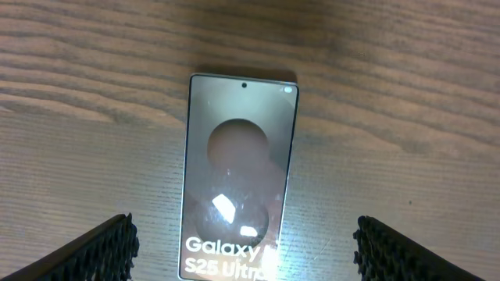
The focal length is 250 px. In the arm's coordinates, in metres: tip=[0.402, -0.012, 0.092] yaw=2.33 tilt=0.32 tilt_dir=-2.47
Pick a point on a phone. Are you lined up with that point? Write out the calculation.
Phone: pixel (242, 112)
Going straight down, the gripper lands at: (247, 169)
Offset right in the image ≈ -0.003 m
Offset up in the image ≈ 0.042 m
Image right, in the arm's axes = (cos(yaw), sin(yaw)) = (cos(2.33), sin(2.33)) = (-0.688, 0.725)
Image up, in the arm's axes = (-sin(yaw), cos(yaw)) = (-0.725, -0.688)
Move = offset right × image right + offset up × image up = -0.003 × (-0.688, 0.725) + 0.042 × (-0.725, -0.688) = (-0.028, -0.031) m
Goal = tip + move = (0.402, -0.012) + (-0.028, -0.031) = (0.374, -0.043) m
Length of the move = √((-0.028)² + (-0.031)²) = 0.042 m
Lined up (within 0.02 m)? 0.042 ≥ 0.02, so no
